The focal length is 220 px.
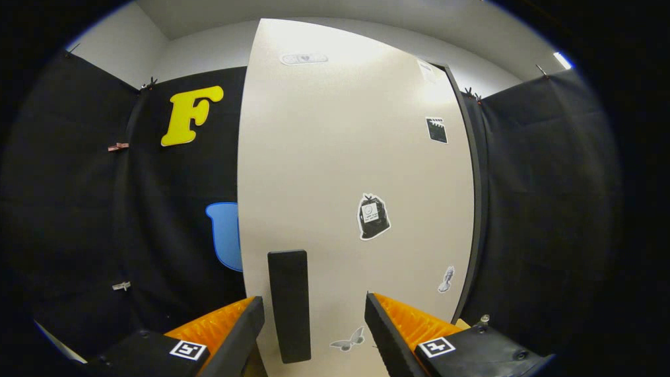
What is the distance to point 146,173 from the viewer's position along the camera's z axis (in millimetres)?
611

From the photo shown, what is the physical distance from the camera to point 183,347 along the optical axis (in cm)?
4.7

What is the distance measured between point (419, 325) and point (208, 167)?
2.580 feet

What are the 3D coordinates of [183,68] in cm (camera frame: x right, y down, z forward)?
(-70.6, -71.3, 70.0)

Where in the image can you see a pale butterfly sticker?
(348, 344)

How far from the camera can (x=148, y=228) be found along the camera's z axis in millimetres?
591

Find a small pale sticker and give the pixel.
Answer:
(446, 279)

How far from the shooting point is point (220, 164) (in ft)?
2.237

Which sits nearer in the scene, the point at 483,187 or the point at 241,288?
the point at 241,288

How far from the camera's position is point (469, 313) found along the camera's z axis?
0.799 meters

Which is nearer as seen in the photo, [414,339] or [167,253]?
[414,339]

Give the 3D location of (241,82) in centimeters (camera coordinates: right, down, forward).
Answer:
(-35.3, -49.9, 71.3)

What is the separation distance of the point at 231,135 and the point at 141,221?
1.759 ft

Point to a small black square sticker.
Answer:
[437,131]

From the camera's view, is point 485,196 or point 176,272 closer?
point 176,272

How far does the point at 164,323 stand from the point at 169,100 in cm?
114.7

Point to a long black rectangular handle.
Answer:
[289, 305]

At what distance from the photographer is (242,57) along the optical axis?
2.468 ft

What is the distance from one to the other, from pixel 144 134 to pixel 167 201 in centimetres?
36.8

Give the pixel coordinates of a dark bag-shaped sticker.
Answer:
(372, 218)

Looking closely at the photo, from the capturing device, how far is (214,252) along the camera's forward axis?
65.0cm

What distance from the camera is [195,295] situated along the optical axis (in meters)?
0.607
